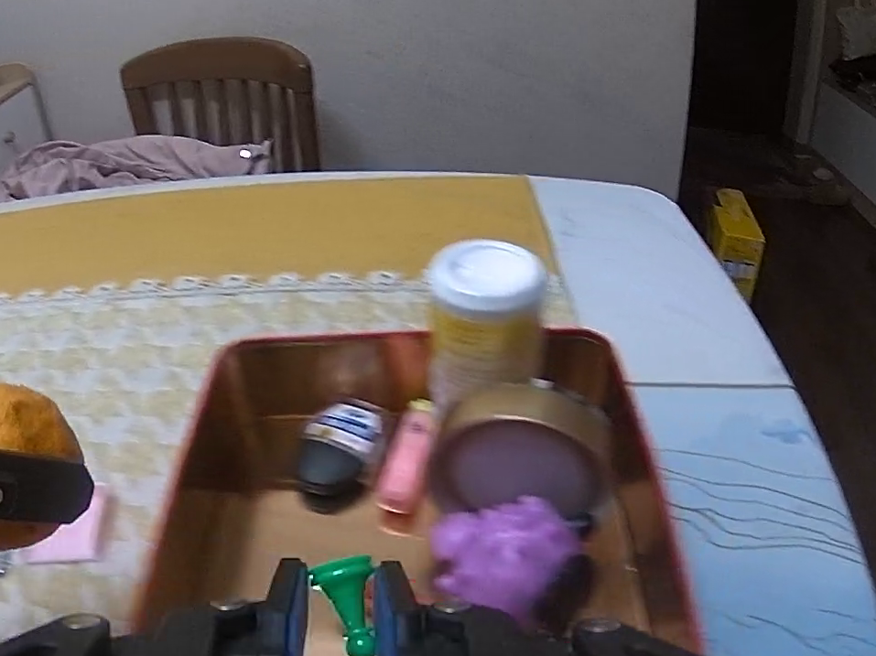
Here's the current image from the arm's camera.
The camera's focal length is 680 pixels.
(1) After swapping the positions of the dark jar and the yellow white-capped bottle located at (486, 324) in an editor, which side of the dark jar is the yellow white-capped bottle located at (486, 324) on, right or left?
Solution: left
(2) Would turning the camera to the right make the orange located at (5, 434) drift toward the edge of the frame?
Solution: yes
(3) Imagine showing someone this image flipped left-to-right; which object would they see farther right, the dark jar or the purple spiky ball?
Solution: the dark jar
(4) If a vertical line swept across the image from right to left, which would it hit last: the orange located at (5, 434) or the purple spiky ball?
Solution: the orange
